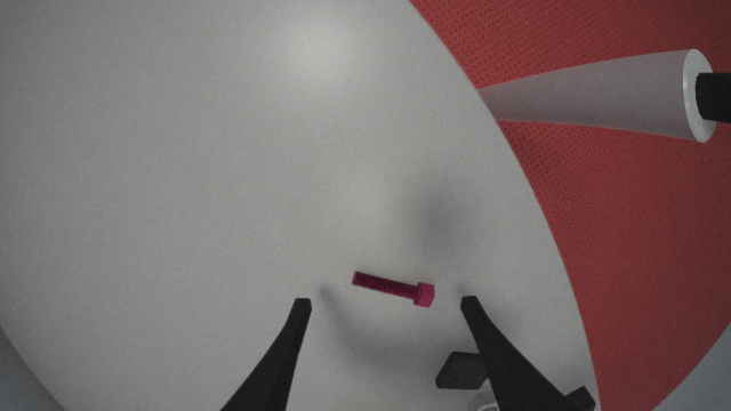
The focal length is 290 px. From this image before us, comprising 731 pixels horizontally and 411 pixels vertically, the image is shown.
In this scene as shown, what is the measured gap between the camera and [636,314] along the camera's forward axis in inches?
47.90

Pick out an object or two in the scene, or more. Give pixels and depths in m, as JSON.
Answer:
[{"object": "plug", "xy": [463, 372], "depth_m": 0.201}, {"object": "block", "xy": [581, 399], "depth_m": 0.222}, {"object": "bolt", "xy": [409, 290], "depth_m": 0.181}, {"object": "nut", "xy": [483, 402], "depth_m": 0.215}]

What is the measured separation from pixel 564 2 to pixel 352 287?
1.338m

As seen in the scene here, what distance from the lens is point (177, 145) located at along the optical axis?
0.167 m

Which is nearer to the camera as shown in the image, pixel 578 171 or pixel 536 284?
pixel 536 284

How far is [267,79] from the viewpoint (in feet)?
0.511

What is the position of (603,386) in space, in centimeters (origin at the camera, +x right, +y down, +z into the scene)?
(185.9, 141.3, 142.0)

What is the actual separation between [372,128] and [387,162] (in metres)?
0.022

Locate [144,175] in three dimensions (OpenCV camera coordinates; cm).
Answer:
(-16.4, -2.2, 17.3)

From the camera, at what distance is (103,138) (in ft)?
0.538

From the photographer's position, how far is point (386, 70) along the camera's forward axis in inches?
6.07

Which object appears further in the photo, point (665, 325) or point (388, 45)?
point (665, 325)

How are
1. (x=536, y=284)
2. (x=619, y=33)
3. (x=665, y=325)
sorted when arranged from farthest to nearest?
(x=665, y=325) → (x=619, y=33) → (x=536, y=284)

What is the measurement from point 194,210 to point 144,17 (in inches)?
6.05

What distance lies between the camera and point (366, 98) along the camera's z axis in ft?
0.522

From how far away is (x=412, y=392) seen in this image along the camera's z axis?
0.225m

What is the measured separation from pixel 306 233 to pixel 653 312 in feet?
7.924

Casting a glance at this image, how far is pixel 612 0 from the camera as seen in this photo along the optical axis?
2.451 feet
